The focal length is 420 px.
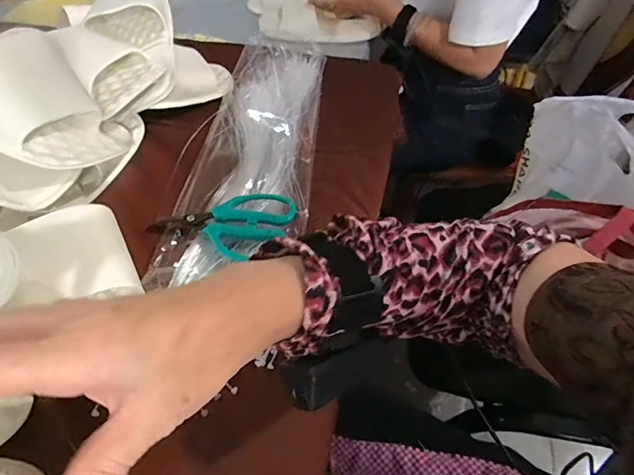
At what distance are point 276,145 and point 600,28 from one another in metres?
1.00

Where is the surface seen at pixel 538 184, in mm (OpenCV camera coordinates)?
(390, -93, 736)

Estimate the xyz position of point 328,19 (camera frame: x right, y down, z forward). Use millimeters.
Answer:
(26, -479, 919)

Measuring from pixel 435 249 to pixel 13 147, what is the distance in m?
0.36

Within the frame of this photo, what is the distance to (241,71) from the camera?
0.62 meters

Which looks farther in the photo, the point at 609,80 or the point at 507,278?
the point at 609,80

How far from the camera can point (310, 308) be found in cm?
22.0

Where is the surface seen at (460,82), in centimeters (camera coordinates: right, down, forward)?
(29.2, -31.7, 85.1)

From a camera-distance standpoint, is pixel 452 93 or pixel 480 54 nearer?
pixel 480 54

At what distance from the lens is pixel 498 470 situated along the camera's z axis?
46.1cm

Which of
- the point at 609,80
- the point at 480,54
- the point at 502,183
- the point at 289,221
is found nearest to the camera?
the point at 289,221

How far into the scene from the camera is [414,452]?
487 mm

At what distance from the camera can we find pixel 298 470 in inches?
12.08

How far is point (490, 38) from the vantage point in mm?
714

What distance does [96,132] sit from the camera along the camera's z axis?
439mm

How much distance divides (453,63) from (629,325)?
0.67 metres

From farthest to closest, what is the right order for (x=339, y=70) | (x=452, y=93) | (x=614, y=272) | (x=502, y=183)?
(x=502, y=183) > (x=452, y=93) > (x=339, y=70) > (x=614, y=272)

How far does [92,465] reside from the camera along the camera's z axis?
17.5 cm

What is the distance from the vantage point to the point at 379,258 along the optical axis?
0.25 meters

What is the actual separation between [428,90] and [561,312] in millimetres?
736

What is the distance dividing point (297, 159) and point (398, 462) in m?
0.37

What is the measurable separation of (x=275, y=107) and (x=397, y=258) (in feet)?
1.10
